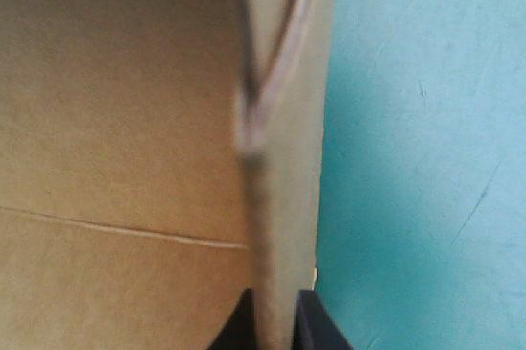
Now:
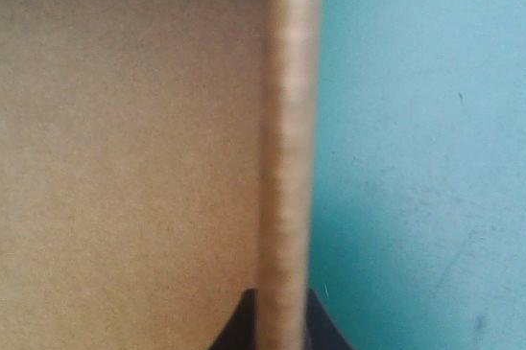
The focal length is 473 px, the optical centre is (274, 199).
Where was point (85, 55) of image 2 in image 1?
out of view
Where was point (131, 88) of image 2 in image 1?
out of view
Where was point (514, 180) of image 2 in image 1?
out of view
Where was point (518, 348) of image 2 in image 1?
out of view
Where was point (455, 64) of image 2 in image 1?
out of view
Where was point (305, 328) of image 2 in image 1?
on the gripper
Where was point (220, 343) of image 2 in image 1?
on the gripper
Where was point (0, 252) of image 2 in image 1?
out of view
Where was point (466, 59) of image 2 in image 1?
out of view
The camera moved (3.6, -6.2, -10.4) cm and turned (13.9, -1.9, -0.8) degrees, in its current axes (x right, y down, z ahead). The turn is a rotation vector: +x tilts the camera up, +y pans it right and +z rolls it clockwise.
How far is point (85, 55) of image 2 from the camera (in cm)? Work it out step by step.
Match in image 1: out of view, so can't triangulate
Depth ≈ 16.0 cm
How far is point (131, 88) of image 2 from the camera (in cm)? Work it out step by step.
Match in image 1: out of view, so can't triangulate
Depth ≈ 16.1 cm
